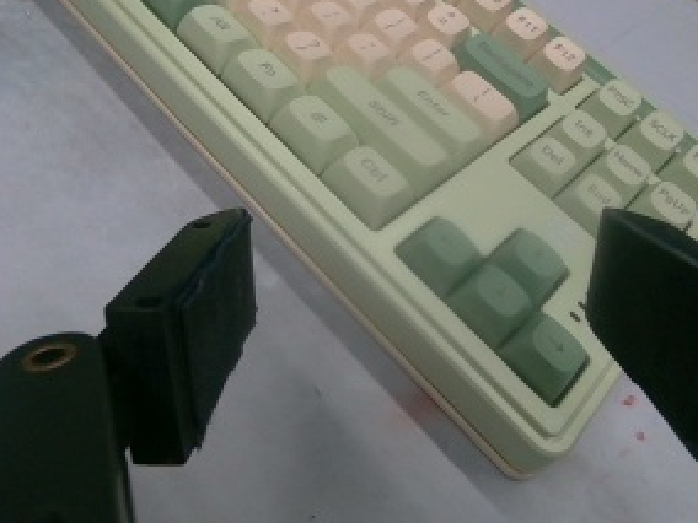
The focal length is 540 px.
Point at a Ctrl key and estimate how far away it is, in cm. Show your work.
Pixel: (364, 180)
Edge pixels: (342, 157), (397, 213)
Apparent size = sqrt((397 - 342)^2 + (213 - 157)^2) = 78 px
Real size ≈ 2.2 cm
Distance from the camera = focal length * real size / apparent size = 540 * 2.2 / 78 = 15.2 cm
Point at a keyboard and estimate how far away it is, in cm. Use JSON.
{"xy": [421, 131], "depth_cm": 16.5}
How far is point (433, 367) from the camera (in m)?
0.140
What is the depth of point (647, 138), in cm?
18.9
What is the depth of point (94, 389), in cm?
6.1
